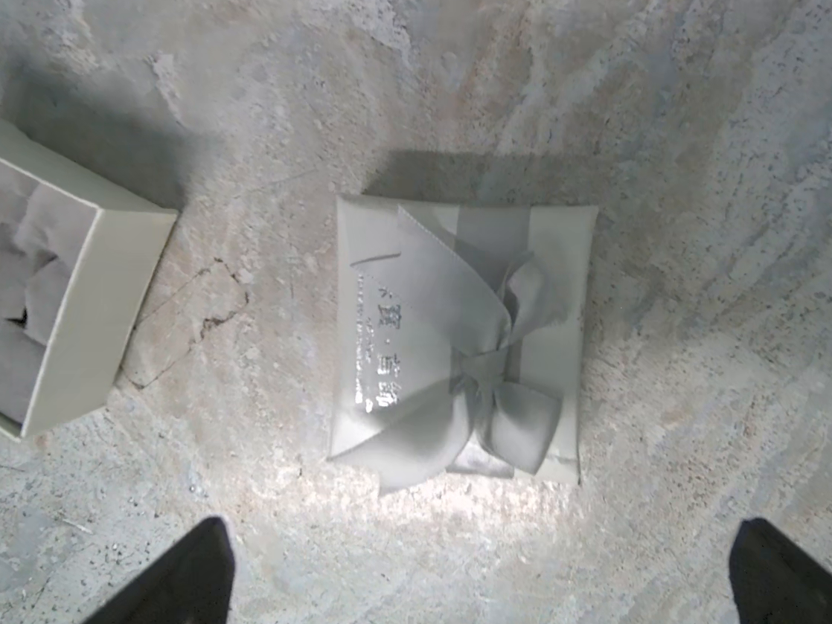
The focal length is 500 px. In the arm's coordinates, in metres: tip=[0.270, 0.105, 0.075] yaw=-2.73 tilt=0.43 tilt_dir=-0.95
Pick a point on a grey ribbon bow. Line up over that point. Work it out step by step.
Grey ribbon bow: pixel (478, 316)
Spot straight below the gripper: (491, 454)
Offset right in the image ≈ -0.003 m
Offset up in the image ≈ 0.035 m
Image right, in the arm's axes = (cos(yaw), sin(yaw)) = (cos(-2.73), sin(-2.73)) = (-0.916, -0.400)
Image up, in the arm's axes = (-sin(yaw), cos(yaw)) = (0.400, -0.916)
Move = offset right × image right + offset up × image up = -0.003 × (-0.916, -0.400) + 0.035 × (0.400, -0.916) = (0.017, -0.031) m
Goal = tip + move = (0.270, 0.105) + (0.017, -0.031) = (0.287, 0.074) m
Distance to move = √(0.017² + (-0.031)²) = 0.035 m
Lined up before the move (within 0.02 m)? 0.035 ≥ 0.02, so no
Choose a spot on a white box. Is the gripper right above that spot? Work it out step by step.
White box: pixel (131, 226)
Spot straight below the gripper: (491, 454)
Offset right in the image ≈ -0.118 m
Offset up in the image ≈ 0.058 m
Image right, in the arm's axes = (cos(yaw), sin(yaw)) = (cos(-2.73), sin(-2.73)) = (-0.916, -0.400)
Image up, in the arm's axes = (-sin(yaw), cos(yaw)) = (0.400, -0.916)
Move = offset right × image right + offset up × image up = -0.118 × (-0.916, -0.400) + 0.058 × (0.400, -0.916) = (0.131, -0.006) m
Goal = tip + move = (0.270, 0.105) + (0.131, -0.006) = (0.401, 0.099) m
Distance to move = √(0.131² + (-0.006)²) = 0.131 m
Lined up (within 0.02 m)? 0.131 ≥ 0.02, so no
